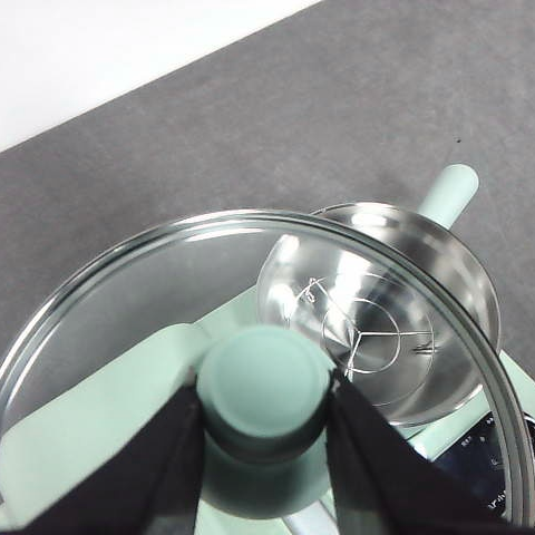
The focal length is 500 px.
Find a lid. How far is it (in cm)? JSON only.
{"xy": [181, 301], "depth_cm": 43.5}
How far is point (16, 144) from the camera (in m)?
0.562
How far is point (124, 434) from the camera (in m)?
0.334
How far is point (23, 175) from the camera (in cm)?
54.1
